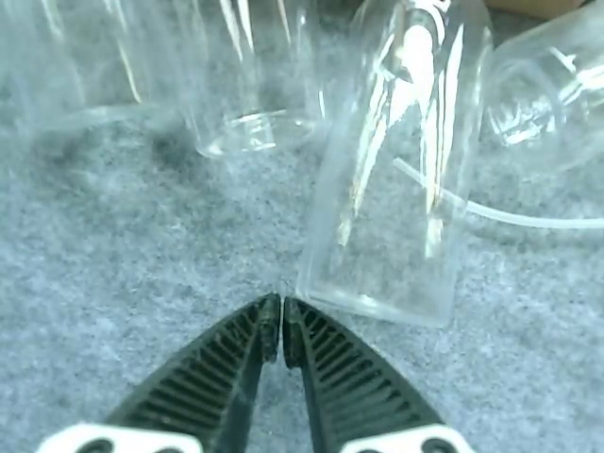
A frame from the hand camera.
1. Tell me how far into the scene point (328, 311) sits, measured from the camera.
~5.4 inches.
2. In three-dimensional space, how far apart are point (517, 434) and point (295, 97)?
~5.1 inches.
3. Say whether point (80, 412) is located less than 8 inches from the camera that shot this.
Yes.
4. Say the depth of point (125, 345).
~5.2 inches.
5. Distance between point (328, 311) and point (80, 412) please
~3.2 inches.
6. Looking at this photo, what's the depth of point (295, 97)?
~5.7 inches.
